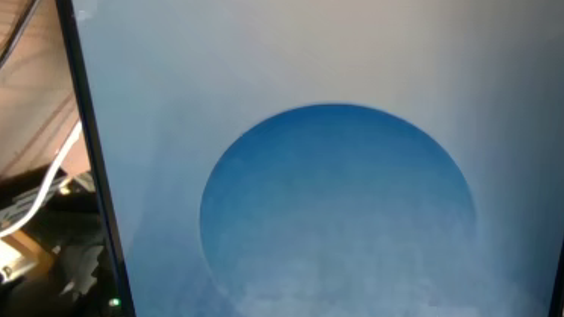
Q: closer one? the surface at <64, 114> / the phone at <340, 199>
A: The phone at <340, 199> is closest.
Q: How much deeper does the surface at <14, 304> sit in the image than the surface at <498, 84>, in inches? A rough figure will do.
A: by 16 inches
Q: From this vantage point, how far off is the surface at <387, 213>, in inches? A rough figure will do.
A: Roughly 3 inches.
